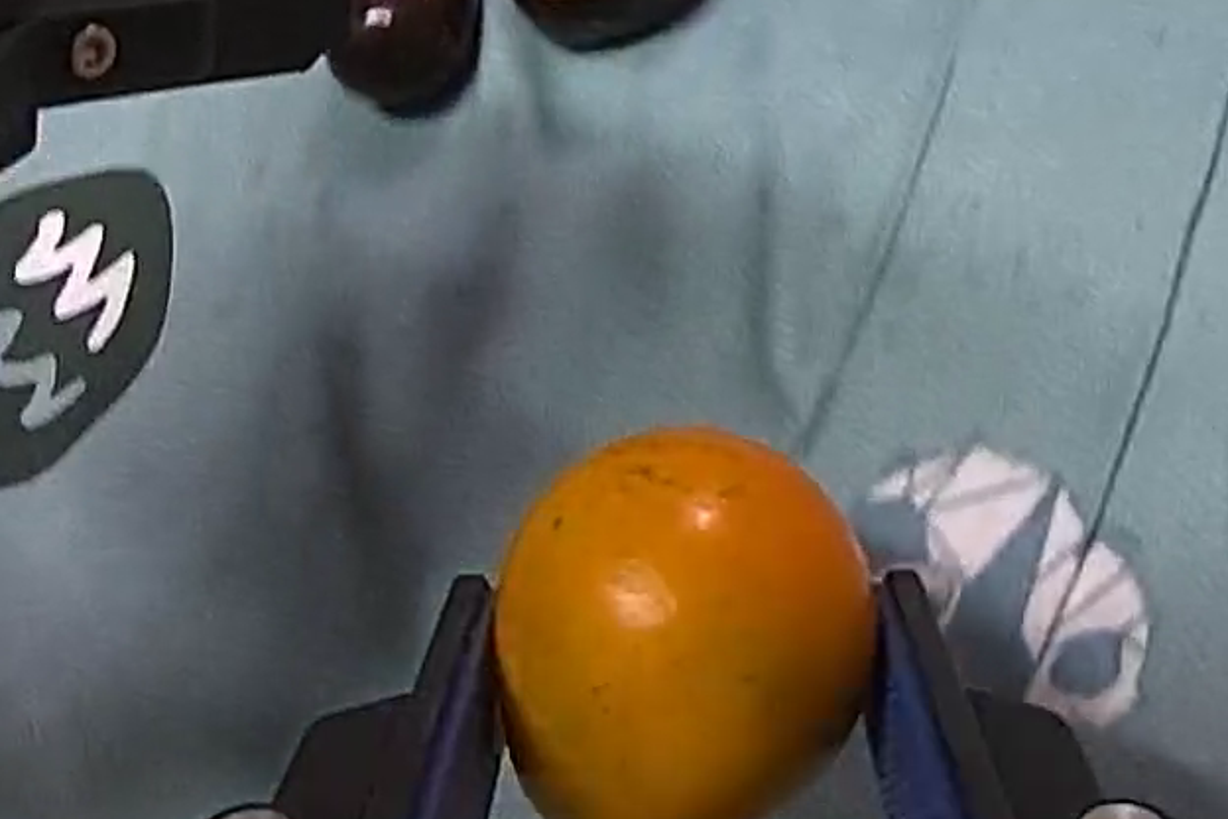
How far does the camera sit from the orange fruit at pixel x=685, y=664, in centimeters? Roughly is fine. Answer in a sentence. The z-distance from the camera to the orange fruit at pixel x=685, y=664 is 10 centimeters.
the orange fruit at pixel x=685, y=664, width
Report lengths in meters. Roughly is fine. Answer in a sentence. The physical width of the orange fruit at pixel x=685, y=664 comes out to 0.04 meters.
